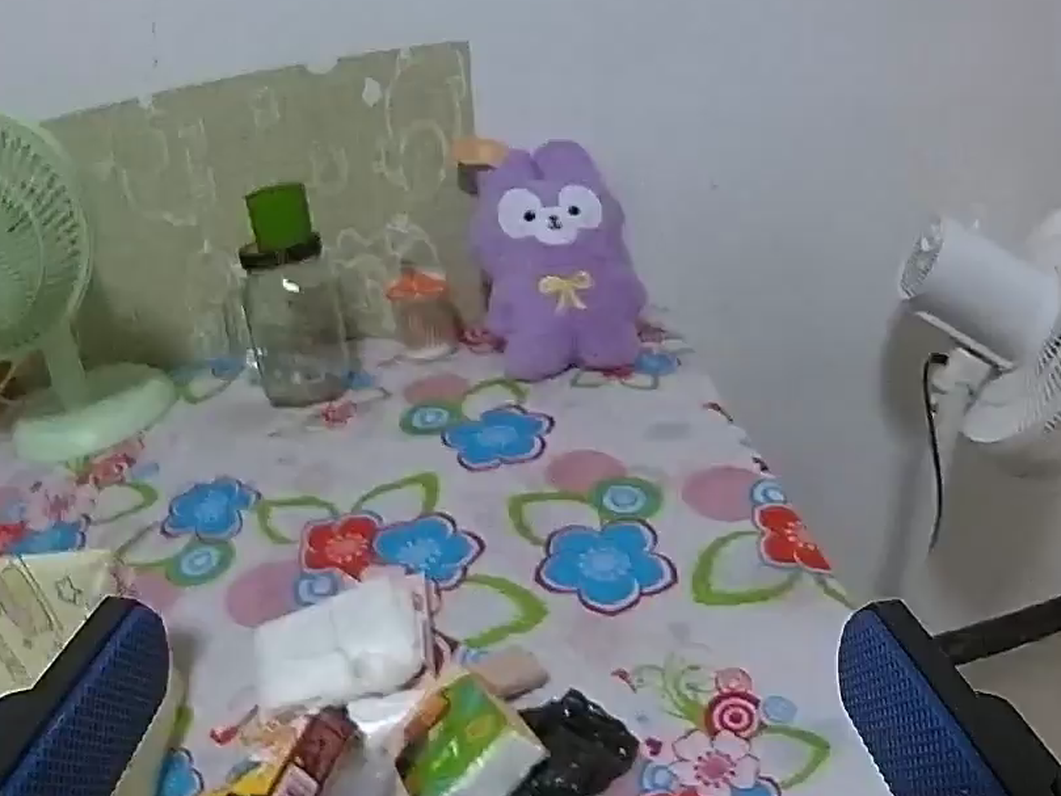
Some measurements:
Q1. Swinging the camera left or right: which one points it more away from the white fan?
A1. left

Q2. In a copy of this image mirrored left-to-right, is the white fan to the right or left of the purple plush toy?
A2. left

